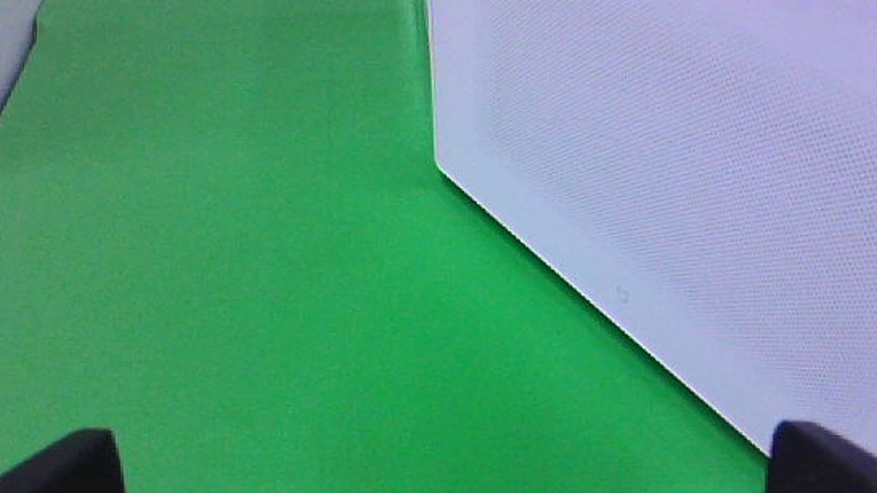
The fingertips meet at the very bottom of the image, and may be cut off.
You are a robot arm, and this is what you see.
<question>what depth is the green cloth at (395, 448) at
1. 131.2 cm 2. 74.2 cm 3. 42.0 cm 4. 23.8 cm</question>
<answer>3. 42.0 cm</answer>
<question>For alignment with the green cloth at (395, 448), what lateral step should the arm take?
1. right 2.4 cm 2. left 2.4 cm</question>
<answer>2. left 2.4 cm</answer>
